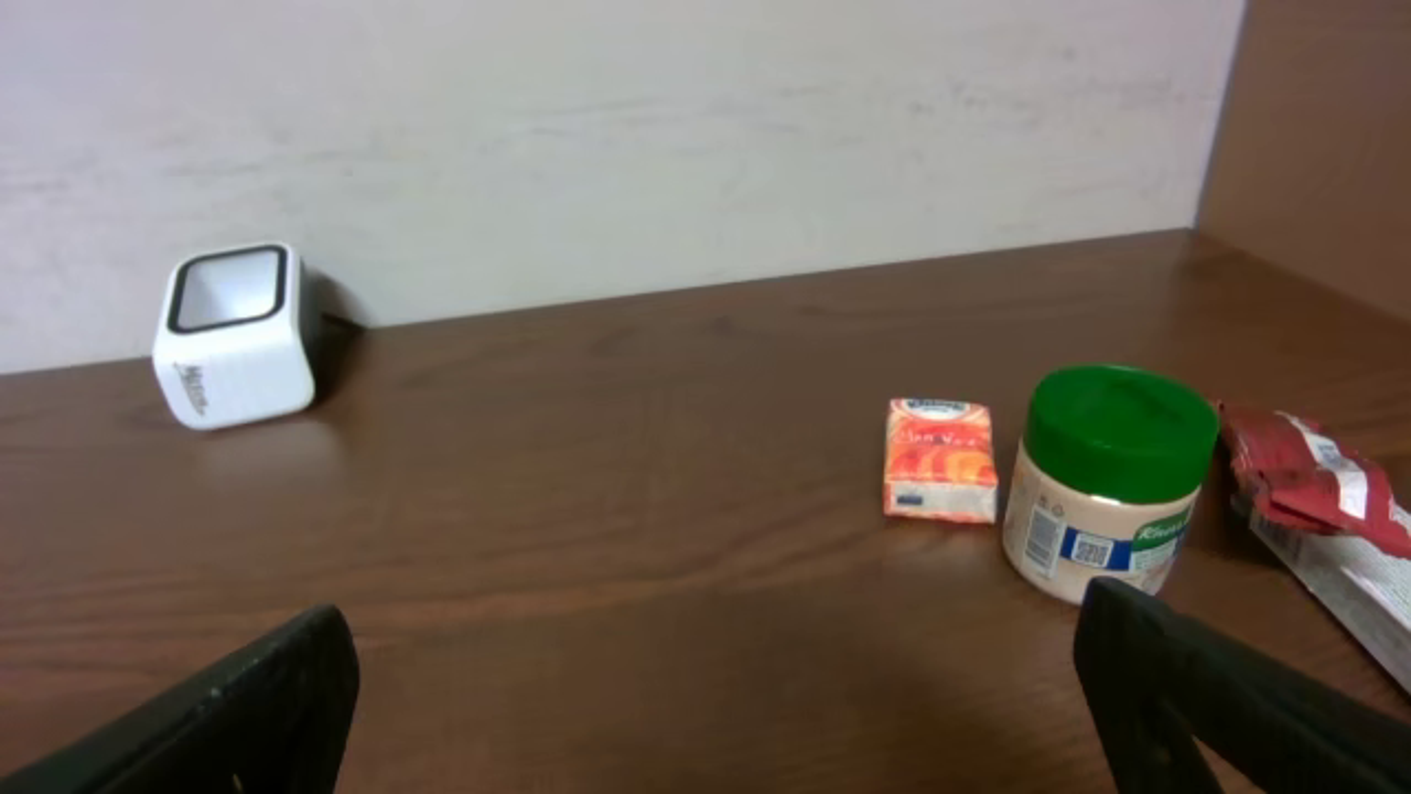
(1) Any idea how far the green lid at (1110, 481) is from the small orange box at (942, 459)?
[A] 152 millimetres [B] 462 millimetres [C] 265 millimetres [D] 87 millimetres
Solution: D
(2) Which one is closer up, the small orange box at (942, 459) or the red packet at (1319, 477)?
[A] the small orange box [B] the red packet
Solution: B
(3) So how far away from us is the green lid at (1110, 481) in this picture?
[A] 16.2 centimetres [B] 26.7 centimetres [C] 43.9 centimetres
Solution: B
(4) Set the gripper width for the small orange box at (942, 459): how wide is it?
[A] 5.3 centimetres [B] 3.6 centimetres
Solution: A
